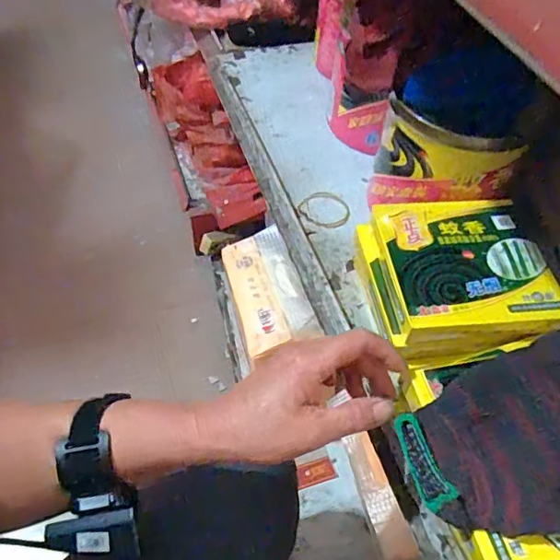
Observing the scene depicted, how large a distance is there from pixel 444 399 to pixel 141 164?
95.8 centimetres

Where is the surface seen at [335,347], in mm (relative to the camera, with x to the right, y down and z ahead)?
(38, 46, 359)

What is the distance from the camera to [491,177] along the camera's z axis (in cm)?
49.4

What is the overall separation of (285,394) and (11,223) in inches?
39.47

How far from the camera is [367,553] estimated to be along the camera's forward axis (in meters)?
0.67

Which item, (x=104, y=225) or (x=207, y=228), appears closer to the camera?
(x=207, y=228)

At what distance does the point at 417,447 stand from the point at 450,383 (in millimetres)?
58

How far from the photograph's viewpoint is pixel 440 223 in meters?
0.49

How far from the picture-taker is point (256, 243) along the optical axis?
0.74 m

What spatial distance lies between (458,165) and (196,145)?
26.19 inches

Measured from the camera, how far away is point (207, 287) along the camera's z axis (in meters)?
1.04

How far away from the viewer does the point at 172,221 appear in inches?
44.64

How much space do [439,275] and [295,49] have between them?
1.640ft

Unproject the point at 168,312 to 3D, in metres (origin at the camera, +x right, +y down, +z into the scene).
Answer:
(-0.222, 0.065, 1.041)

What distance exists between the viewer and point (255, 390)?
34.5 centimetres

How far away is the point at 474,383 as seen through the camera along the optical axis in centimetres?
37.4

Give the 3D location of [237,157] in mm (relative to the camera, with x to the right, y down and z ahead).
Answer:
(-83, -238, 1021)

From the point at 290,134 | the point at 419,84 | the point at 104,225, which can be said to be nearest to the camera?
the point at 419,84

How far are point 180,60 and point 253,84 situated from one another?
0.37 metres

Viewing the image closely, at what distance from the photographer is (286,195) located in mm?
606

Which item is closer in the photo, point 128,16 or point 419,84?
point 419,84

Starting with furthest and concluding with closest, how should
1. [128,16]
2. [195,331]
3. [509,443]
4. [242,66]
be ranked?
1. [128,16]
2. [195,331]
3. [242,66]
4. [509,443]

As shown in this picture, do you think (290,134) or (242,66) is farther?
(242,66)
